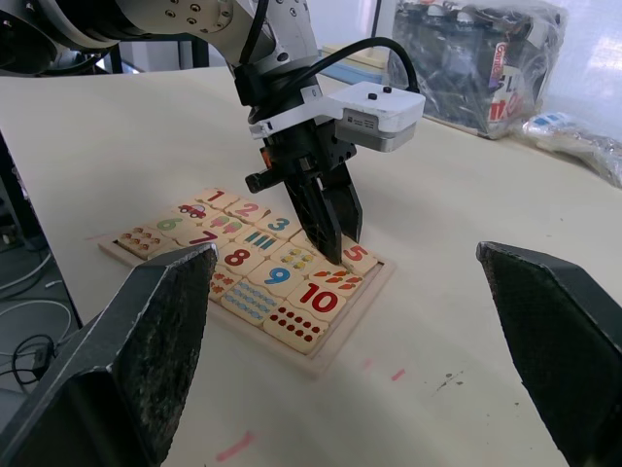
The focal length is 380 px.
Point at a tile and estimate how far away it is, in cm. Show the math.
Location: (294, 326)
Edges: (271, 313), (318, 340)
Size in the image = √((318 − 271)² + (340 − 313)²) = 54 px
Actual size ≈ 3.6 cm
Depth = focal length × actual size / size in the image = 380 × 3.6 / 54 = 25.3 cm
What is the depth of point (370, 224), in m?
0.356
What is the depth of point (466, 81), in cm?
57.4
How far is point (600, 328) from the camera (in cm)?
6.0
